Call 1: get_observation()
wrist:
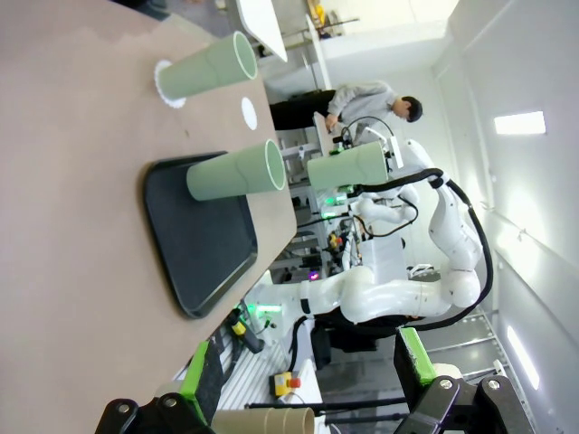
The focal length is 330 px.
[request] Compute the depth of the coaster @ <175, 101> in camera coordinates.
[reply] 561 mm
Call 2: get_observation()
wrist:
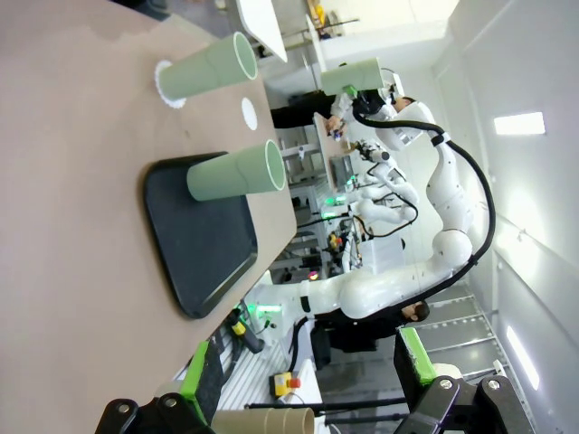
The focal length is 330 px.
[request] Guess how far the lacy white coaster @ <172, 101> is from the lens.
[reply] 554 mm
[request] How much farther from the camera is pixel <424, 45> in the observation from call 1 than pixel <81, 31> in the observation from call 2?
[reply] 3065 mm
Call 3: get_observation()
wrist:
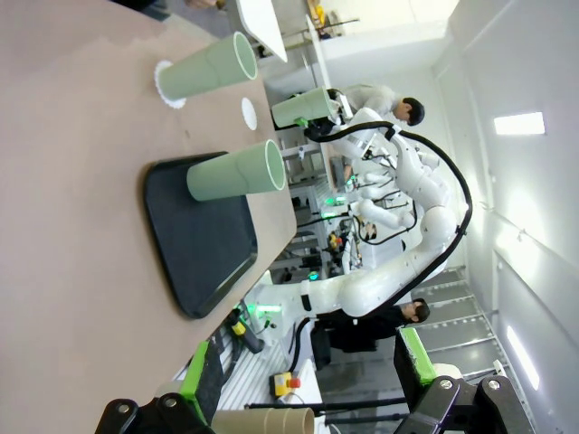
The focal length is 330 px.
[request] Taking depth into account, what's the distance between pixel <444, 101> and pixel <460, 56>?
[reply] 1002 mm
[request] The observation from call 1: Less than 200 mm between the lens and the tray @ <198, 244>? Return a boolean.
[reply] False
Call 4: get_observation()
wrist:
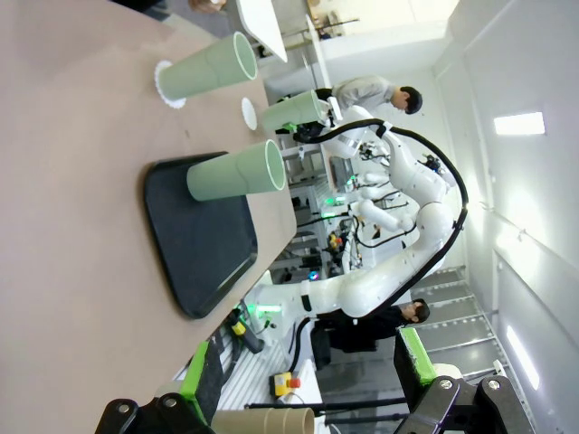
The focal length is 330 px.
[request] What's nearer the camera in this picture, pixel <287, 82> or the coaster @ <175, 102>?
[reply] The coaster @ <175, 102>
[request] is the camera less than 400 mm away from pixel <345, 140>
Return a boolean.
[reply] False
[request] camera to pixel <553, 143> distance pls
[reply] 2092 mm
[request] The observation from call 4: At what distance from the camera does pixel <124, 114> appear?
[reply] 427 mm
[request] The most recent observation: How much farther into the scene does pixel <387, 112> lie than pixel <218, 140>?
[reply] 4150 mm
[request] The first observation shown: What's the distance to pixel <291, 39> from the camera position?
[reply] 3539 mm
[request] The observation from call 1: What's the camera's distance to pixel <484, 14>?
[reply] 2583 mm
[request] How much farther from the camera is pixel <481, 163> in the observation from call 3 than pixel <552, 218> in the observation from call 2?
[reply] 1373 mm
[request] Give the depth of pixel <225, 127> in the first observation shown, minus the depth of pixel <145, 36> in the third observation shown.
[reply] 272 mm
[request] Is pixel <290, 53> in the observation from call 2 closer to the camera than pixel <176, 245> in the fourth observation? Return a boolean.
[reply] False
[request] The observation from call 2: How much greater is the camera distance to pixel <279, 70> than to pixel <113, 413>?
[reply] 3661 mm
